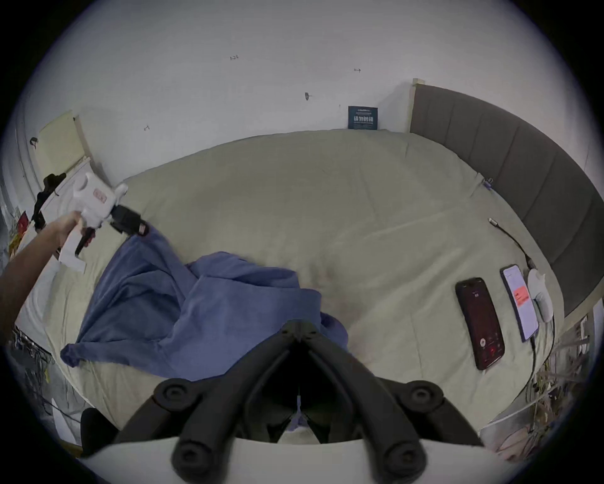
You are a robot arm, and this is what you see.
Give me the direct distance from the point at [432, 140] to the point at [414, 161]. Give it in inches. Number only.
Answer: 13.7
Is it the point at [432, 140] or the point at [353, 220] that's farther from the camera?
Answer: point at [432, 140]
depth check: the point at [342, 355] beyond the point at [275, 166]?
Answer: No.
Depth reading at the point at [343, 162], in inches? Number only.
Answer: 19.0
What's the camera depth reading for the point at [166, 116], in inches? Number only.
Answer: 25.9
